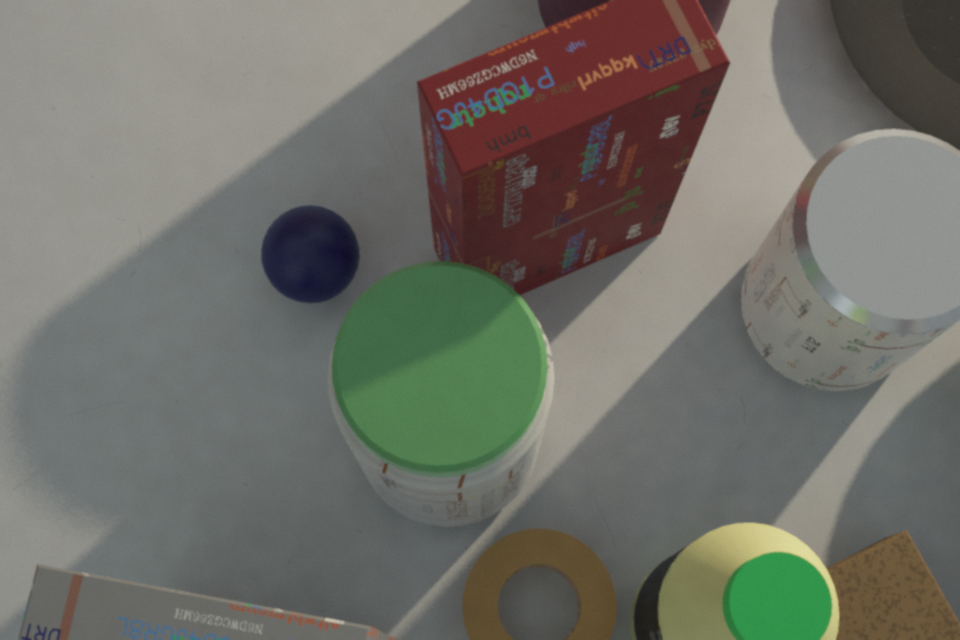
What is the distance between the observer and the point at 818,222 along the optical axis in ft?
1.640

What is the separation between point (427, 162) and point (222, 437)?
162 mm

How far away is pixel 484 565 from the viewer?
562 mm

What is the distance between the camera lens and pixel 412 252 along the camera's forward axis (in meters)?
0.612

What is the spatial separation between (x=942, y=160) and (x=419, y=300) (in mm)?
192

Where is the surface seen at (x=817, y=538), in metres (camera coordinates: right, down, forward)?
(0.135, 0.088, 0.583)

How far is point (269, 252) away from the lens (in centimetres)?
57.7

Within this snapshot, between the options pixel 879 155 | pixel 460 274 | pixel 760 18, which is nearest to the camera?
pixel 460 274

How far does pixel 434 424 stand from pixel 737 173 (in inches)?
9.08

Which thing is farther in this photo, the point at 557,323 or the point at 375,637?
the point at 557,323

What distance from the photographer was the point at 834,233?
0.499 metres

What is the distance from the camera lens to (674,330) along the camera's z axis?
604 mm

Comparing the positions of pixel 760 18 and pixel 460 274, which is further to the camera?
pixel 760 18

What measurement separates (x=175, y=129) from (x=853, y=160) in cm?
28.8

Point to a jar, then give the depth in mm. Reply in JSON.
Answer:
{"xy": [442, 391], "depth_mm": 453}

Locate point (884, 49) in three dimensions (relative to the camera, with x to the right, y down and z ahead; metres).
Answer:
(0.173, -0.115, 0.622)

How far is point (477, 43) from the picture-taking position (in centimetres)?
63.5

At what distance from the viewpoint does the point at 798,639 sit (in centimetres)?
42.2
